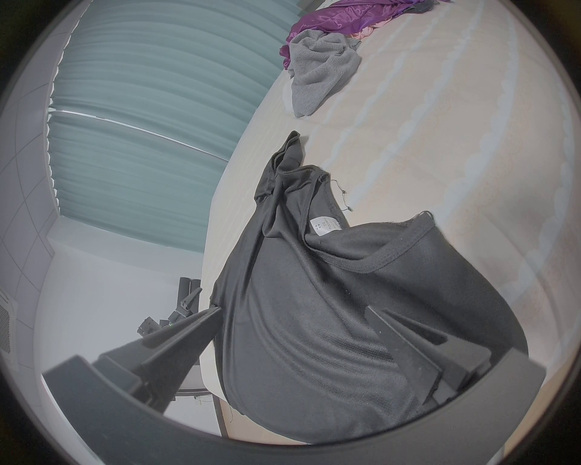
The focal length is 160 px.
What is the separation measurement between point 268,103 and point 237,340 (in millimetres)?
965

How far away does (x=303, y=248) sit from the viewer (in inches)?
7.35

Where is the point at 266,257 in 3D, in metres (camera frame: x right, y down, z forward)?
(-0.043, 0.043, 0.270)

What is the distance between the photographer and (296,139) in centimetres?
26.7

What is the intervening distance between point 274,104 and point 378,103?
586mm

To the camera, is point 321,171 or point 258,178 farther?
point 258,178

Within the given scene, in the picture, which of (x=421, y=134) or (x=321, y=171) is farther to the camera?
(x=321, y=171)

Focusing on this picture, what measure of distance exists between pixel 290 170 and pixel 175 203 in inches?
77.57

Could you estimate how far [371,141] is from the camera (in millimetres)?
151

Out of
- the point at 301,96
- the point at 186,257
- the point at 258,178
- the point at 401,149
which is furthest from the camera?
the point at 186,257

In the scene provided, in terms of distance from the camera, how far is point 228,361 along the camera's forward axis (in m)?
0.304

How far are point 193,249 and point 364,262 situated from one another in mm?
2711

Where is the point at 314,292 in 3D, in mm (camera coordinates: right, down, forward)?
(26, 67, 167)

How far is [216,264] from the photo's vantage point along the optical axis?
0.587 m

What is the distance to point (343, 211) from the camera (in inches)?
6.49

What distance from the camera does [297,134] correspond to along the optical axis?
271 mm

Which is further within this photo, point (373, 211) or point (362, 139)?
point (362, 139)

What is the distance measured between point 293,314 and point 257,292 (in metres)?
0.104

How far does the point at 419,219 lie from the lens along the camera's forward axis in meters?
0.098

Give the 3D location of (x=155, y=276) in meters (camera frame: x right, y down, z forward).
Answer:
(-1.909, 0.624, 1.745)

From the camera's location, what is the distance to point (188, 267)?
211.5cm

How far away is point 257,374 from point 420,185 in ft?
1.116

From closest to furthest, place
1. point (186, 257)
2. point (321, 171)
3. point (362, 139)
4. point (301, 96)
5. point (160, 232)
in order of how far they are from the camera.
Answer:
point (362, 139) < point (321, 171) < point (301, 96) < point (160, 232) < point (186, 257)
